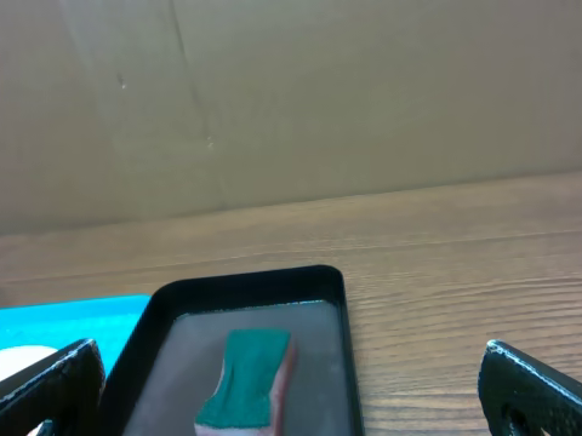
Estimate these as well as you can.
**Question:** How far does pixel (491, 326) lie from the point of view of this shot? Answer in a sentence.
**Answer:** Pixel (491, 326) lies at roughly 33.8 centimeters from the camera.

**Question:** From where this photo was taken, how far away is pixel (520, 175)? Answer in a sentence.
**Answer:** Pixel (520, 175) sits 59.0 centimeters from the camera.

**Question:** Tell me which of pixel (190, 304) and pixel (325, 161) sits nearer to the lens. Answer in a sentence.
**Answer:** Looking at pixel (190, 304) and pixel (325, 161), what sits nearer the lens is pixel (190, 304).

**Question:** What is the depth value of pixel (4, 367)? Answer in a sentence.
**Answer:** In this image, the depth of pixel (4, 367) is roughly 35.5 centimeters.

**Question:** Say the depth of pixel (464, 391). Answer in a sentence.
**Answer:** From where the picture was taken, pixel (464, 391) is about 28.5 centimeters away.

